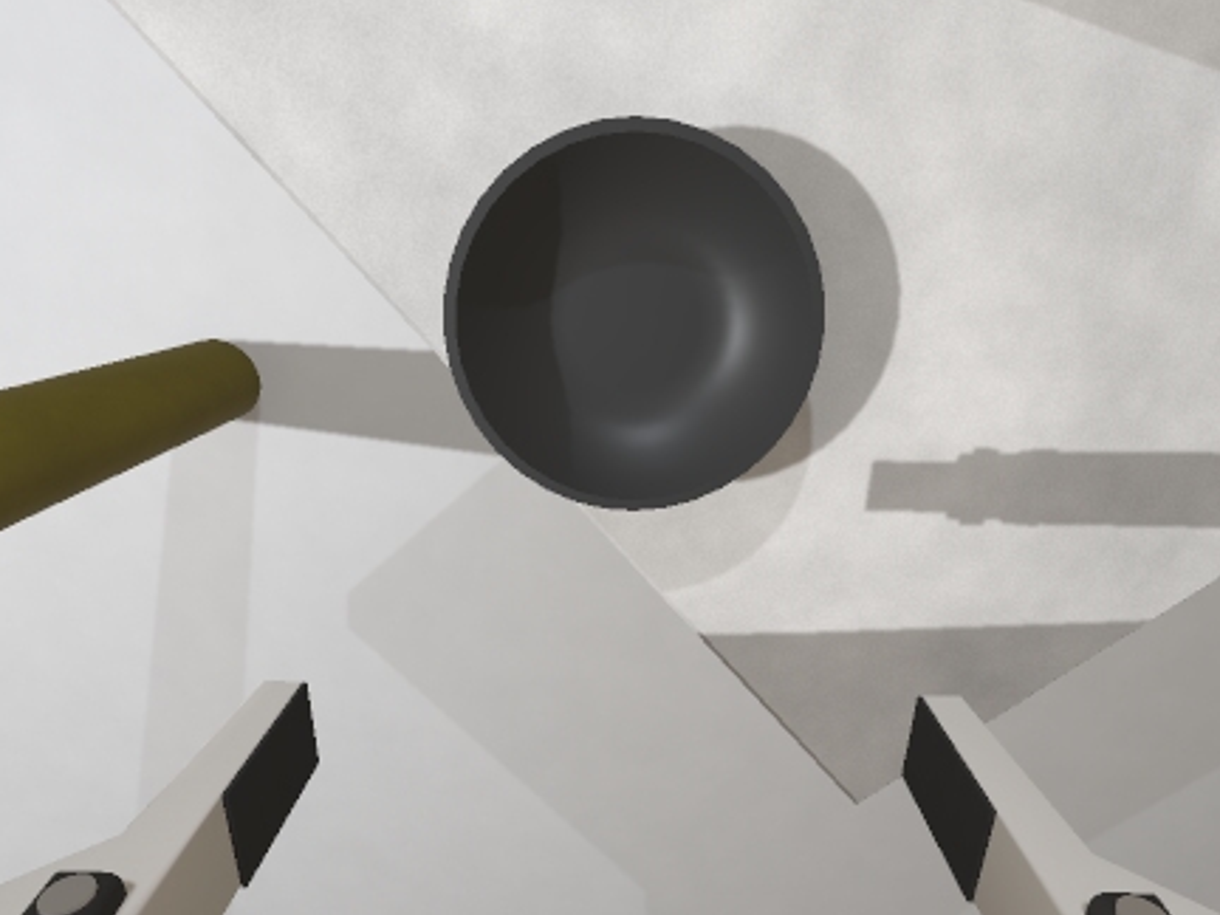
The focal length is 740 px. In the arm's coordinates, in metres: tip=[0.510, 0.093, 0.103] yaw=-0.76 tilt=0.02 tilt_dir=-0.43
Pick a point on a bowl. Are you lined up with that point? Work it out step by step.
Bowl: at (634, 312)
Spot straight below the gripper: (611, 485)
Gap right in the picture ≈ 0.006 m
Gap up in the picture ≈ 0.051 m
Picture right, in the arm's axes = (cos(yaw), sin(yaw)) = (cos(-0.76), sin(-0.76)) = (0.725, -0.689)
Picture up, in the arm's axes = (-sin(yaw), cos(yaw)) = (0.689, 0.725)
Move = gap right × picture right + gap up × picture up = 0.006 × (0.725, -0.689) + 0.051 × (0.689, 0.725) = (0.039, 0.033) m
Target = tip + move = (0.510, 0.093) + (0.039, 0.033) = (0.549, 0.126) m
Length of the move = √(0.039² + 0.033²) = 0.051 m
Lined up (within 0.02 m)? 0.051 ≥ 0.02, so no
